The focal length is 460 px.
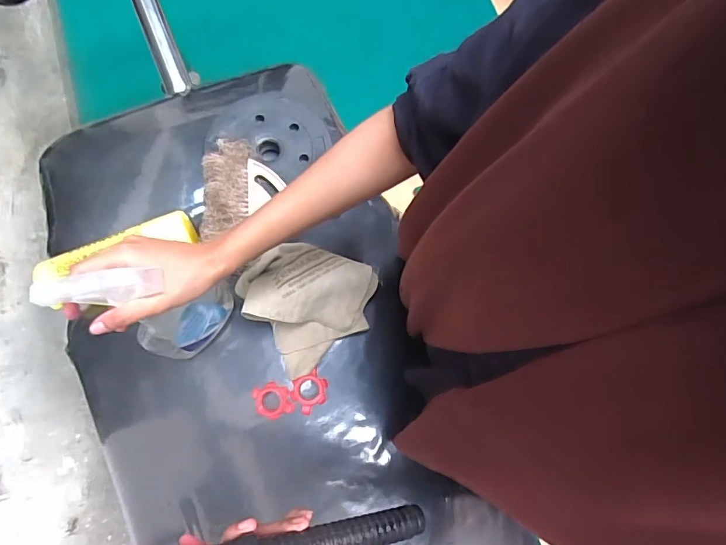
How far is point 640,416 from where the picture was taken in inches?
6.70

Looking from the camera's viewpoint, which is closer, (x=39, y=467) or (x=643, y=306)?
(x=643, y=306)

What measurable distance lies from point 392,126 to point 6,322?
4.020 ft

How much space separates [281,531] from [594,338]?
26.2cm

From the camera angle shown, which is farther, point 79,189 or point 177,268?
point 79,189

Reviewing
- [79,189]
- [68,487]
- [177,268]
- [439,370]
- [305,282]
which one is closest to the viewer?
[177,268]

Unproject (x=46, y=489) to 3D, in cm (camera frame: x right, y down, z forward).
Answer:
(-73.6, 50.4, 105.7)

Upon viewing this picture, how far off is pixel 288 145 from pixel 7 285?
0.992m

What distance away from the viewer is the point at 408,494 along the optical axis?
53.3cm

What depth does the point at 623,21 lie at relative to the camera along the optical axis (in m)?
0.189

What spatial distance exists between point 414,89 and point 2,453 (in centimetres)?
128.6

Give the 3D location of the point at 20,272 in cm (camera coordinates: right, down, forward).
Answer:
(-89.1, -0.1, 118.1)

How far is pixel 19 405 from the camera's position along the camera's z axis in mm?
1103

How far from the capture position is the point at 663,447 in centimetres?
16.2

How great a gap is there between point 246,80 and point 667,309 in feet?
2.417

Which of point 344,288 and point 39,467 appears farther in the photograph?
point 39,467

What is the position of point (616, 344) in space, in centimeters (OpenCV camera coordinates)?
(9.7, 2.8, 18.2)

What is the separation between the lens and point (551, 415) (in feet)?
0.714

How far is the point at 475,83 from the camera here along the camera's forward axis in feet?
0.967

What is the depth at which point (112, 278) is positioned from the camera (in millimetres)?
357

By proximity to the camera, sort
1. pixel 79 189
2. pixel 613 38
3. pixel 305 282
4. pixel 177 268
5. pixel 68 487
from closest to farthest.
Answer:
pixel 613 38
pixel 177 268
pixel 305 282
pixel 79 189
pixel 68 487

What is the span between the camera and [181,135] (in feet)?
2.389
